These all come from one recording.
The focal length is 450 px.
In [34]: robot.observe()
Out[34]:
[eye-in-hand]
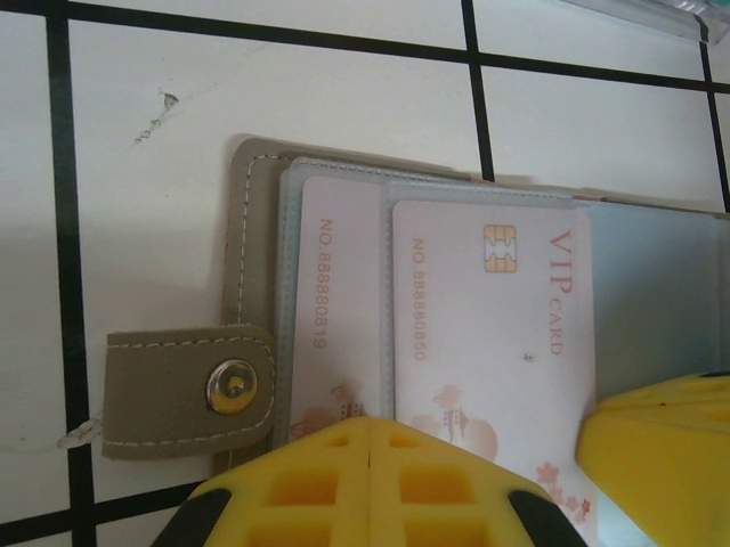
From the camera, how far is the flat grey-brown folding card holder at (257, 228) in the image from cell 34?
roughly 3.8 inches

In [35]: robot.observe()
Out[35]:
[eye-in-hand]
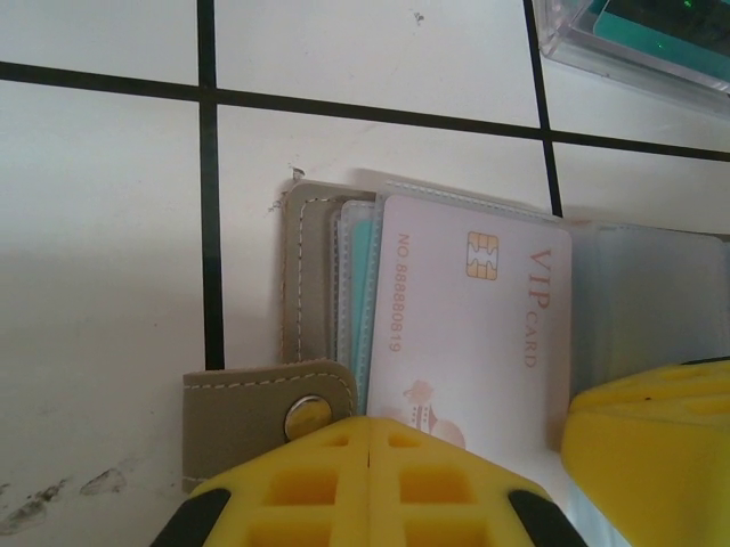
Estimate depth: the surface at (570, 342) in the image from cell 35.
roughly 4.6 inches

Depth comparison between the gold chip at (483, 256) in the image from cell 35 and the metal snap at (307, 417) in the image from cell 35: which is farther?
the gold chip

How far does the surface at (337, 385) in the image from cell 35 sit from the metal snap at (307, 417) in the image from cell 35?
roughly 0.3 inches

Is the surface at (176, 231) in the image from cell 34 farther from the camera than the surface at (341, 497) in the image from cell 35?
yes

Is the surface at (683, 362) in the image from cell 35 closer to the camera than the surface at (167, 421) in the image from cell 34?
no

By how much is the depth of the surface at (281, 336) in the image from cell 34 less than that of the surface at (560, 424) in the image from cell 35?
0.8 inches

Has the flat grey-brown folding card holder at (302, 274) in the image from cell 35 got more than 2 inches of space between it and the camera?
yes

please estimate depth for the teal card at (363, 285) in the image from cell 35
roughly 4.0 inches

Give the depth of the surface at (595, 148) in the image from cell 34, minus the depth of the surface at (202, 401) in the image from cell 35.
2.2 inches

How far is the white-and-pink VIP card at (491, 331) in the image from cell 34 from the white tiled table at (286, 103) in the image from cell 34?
roughly 2.8 inches

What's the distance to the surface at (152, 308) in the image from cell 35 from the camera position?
roughly 3.6 inches

